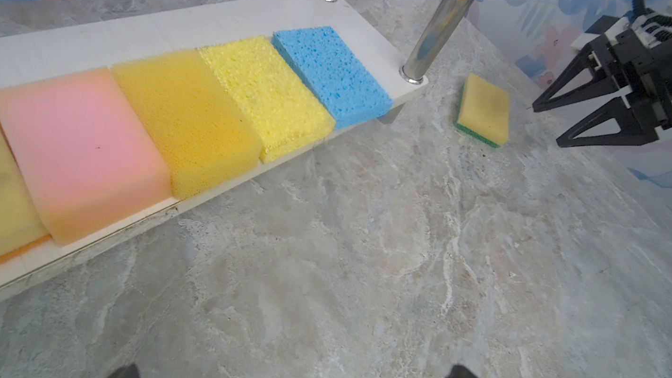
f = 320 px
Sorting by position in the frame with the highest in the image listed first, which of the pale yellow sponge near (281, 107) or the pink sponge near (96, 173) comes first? the pale yellow sponge
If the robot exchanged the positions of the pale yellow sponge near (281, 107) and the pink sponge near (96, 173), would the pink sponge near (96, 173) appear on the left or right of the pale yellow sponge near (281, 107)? right
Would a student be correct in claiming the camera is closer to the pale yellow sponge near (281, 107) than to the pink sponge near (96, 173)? no
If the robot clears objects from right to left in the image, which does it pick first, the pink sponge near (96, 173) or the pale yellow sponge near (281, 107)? the pale yellow sponge
